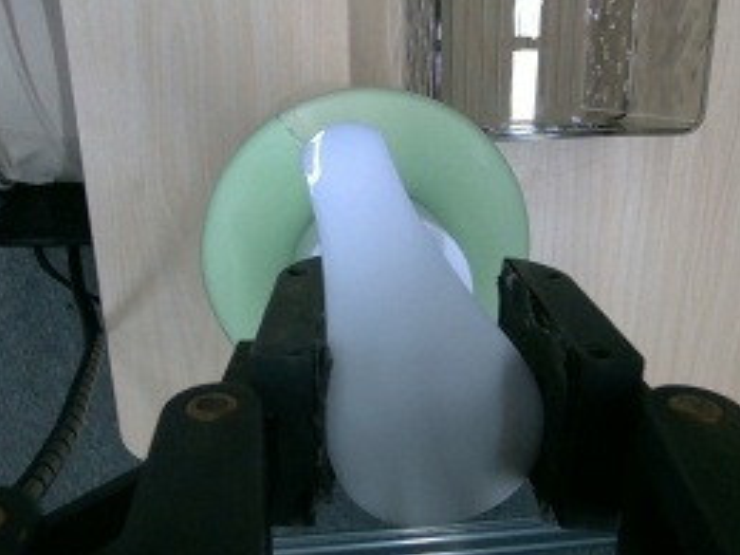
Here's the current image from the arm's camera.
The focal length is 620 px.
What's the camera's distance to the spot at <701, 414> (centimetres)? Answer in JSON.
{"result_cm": 7.1}
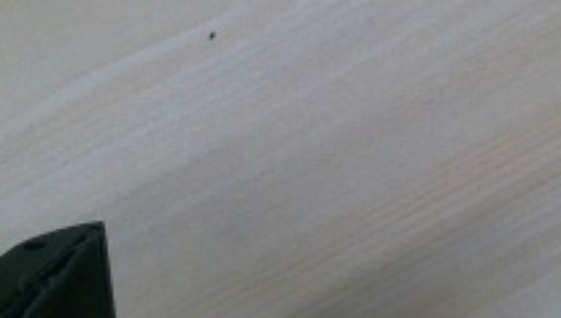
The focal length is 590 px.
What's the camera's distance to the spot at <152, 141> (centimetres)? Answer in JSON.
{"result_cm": 16.3}
